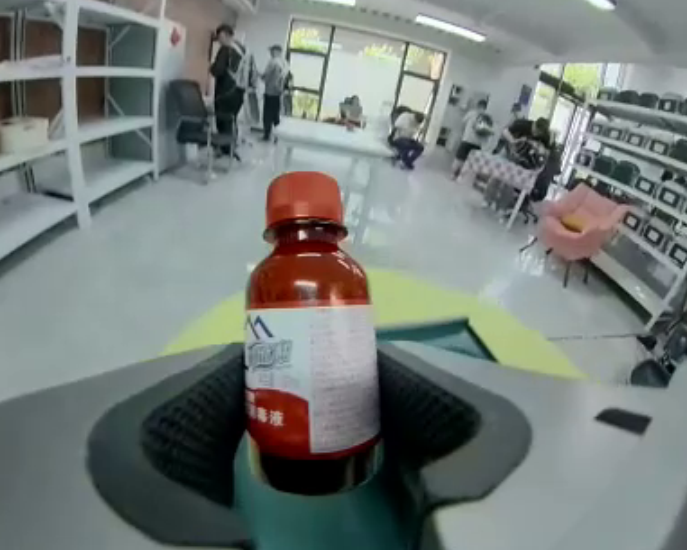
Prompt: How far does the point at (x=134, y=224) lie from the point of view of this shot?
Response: 1.47 meters

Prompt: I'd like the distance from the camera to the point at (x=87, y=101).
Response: 1.36 meters

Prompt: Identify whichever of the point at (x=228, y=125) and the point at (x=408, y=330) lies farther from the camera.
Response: the point at (x=228, y=125)

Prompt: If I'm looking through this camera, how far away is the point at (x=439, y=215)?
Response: 3.04 meters

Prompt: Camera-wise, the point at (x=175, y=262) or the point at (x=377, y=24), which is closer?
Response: the point at (x=175, y=262)

